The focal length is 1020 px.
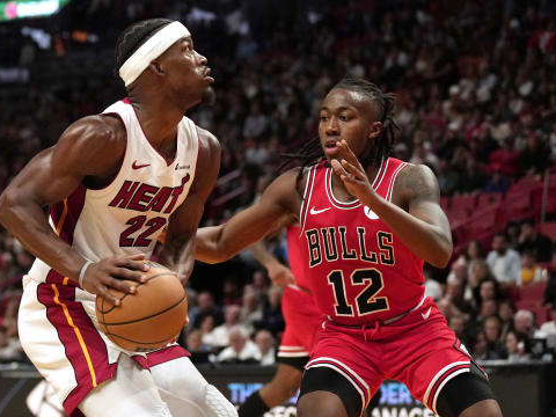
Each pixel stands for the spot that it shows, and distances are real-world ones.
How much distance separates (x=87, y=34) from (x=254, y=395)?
19.8 m

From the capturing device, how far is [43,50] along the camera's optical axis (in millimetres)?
26565

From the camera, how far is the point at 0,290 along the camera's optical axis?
1690 centimetres

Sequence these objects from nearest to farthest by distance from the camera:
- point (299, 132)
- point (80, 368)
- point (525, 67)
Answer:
point (80, 368)
point (525, 67)
point (299, 132)

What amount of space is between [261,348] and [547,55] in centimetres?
660

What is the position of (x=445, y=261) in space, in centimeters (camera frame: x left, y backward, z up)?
(-71, -439, -23)

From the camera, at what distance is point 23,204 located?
12.8 ft

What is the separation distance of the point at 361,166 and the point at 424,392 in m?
1.04

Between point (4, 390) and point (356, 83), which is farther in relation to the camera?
point (4, 390)

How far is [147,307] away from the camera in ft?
12.2

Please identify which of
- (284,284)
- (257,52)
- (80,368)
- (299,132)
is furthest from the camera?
(257,52)

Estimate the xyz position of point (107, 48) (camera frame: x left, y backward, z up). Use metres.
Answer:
(4.21, -25.14, 3.96)

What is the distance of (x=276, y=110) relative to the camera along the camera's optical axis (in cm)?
1804

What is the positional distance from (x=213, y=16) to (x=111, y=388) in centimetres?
2055

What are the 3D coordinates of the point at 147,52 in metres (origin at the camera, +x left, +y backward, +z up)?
(0.53, -4.13, 0.63)

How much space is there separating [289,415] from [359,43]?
37.3 ft

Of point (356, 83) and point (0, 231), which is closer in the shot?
point (356, 83)

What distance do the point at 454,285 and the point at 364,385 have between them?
6.39 metres

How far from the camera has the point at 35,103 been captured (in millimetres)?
24446

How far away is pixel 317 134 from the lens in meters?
5.11

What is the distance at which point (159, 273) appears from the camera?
3797 millimetres

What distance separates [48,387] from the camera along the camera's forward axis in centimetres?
953

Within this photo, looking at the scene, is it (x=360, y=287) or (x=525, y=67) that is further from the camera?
(x=525, y=67)
